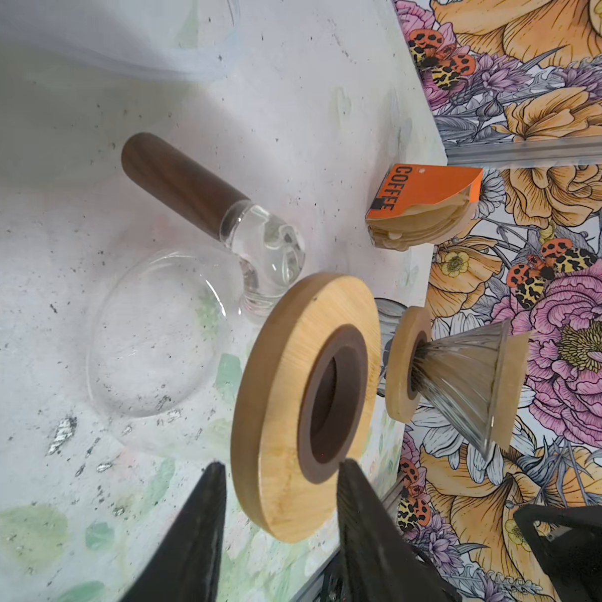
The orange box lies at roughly 42.1 cm from the camera.
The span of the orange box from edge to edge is 9.9 cm.
